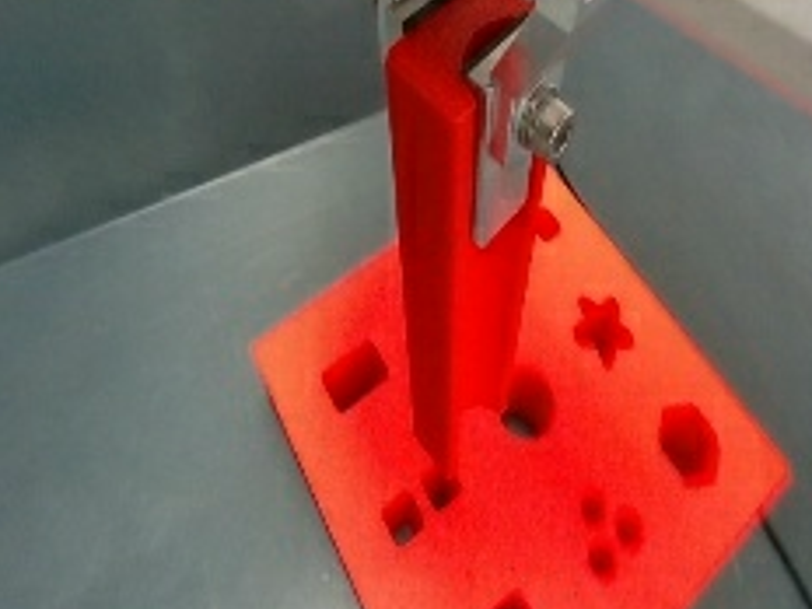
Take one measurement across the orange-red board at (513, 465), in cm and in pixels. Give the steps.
Real span ≈ 22.9 cm
Edges: (356, 584), (686, 336)
Span in the image = √((686 − 356)² + (584 − 336)²) = 413 px
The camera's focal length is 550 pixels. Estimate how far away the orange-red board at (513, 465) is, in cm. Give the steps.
Distance from the camera = focal length × real span / span in the image = 550 × 22.9 / 413 = 30.5 cm
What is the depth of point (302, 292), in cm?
40.8
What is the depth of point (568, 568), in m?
0.284
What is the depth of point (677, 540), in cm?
29.1
